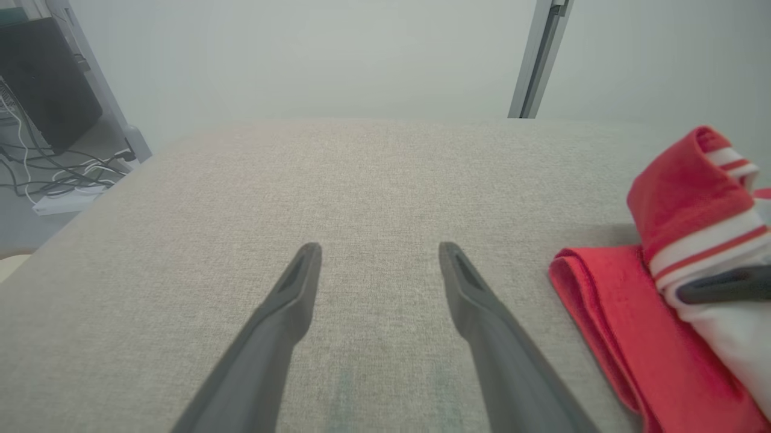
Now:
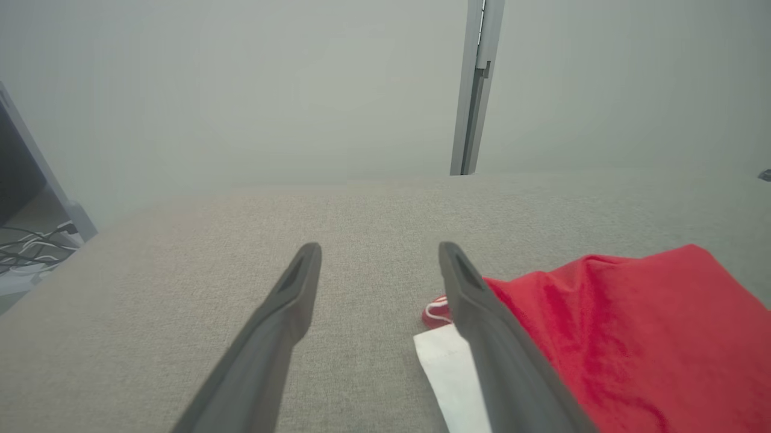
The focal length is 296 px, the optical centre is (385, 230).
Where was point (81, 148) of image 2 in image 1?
[141, 71]
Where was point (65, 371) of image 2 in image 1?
[151, 251]
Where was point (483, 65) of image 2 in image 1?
[560, 2]
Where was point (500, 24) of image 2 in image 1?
out of view
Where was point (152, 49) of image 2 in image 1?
out of view
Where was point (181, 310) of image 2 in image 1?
[254, 209]
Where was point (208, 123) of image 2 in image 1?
[262, 52]
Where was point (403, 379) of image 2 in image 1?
hidden
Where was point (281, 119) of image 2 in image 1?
[336, 52]
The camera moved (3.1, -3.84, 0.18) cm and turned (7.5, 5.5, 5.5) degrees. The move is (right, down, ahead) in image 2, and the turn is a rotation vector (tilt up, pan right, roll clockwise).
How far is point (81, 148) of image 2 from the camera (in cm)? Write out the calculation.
Same point in image 1: (141, 71)
Lens distortion: too large to triangulate
Depth by eye: about 63.1 cm
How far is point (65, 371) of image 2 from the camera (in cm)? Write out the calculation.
Same point in image 1: (151, 251)
Lens distortion: too large to triangulate
Depth by eye: about 19.0 cm
